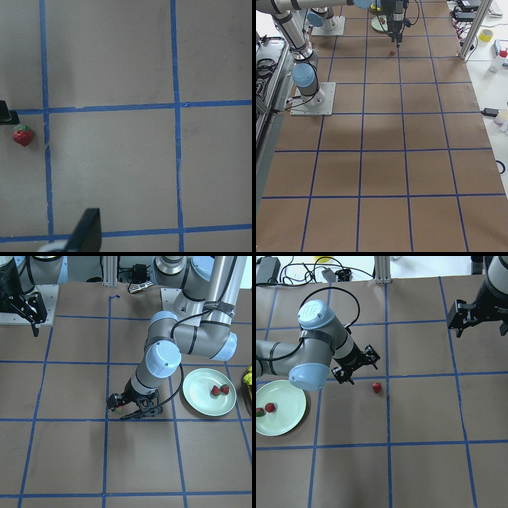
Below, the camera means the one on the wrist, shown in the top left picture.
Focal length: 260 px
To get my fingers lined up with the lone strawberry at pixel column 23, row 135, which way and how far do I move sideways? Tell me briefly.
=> 0.25 meters to the left or so.
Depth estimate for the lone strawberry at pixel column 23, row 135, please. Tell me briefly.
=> 0.45 meters from the camera.
